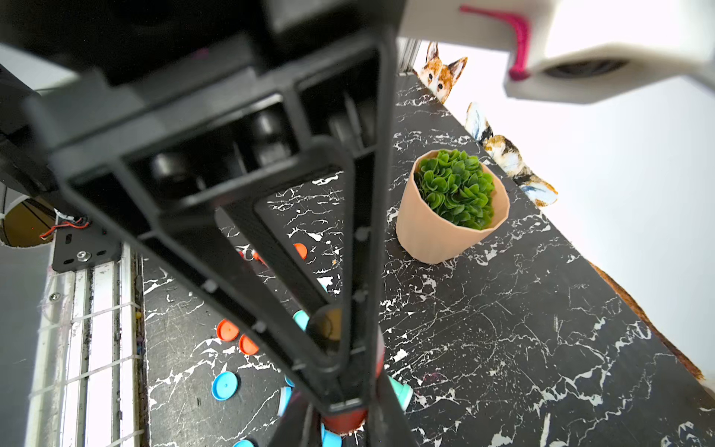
(1) In this camera frame, is the blue cap at <224, 387> above or below where the gripper is pointing, i.e. should it move up or down?
1: down 2: up
Solution: 1
(2) In which lateral direction, left or right, does the blue cap at <224, 387> sit relative to the gripper?
1: right 2: left
Solution: 2
(3) Depth of the blue cap at <224, 387> from the viewer?
1: 28.4 cm 2: 6.2 cm 3: 2.9 cm 4: 13.2 cm
Solution: 1
